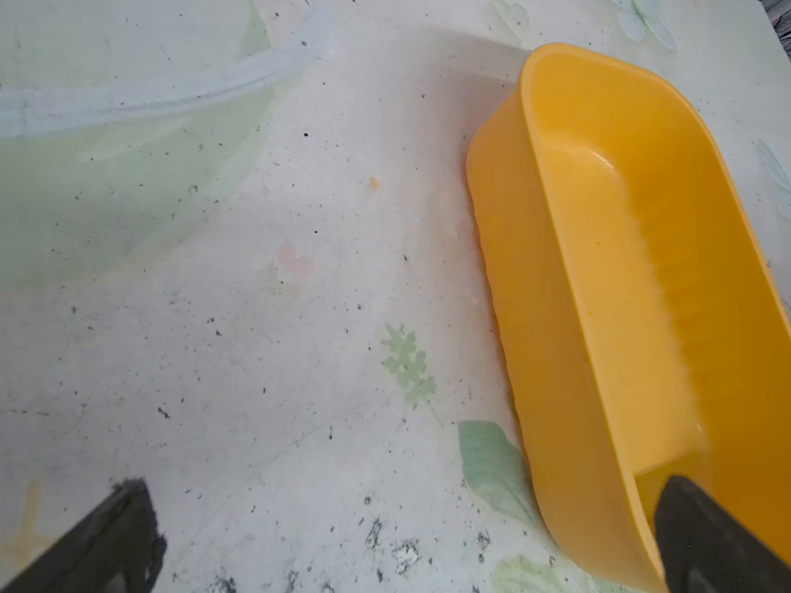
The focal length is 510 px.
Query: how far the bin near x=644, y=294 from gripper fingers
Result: 27.6 centimeters
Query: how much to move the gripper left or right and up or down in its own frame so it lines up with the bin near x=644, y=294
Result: Right by 14.7 centimeters / down by 9.7 centimeters
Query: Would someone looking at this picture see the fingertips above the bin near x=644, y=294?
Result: No
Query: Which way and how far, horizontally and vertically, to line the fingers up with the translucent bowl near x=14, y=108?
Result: Left by 14.5 centimeters / up by 4.0 centimeters
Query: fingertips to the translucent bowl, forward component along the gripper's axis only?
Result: 11.9 centimeters
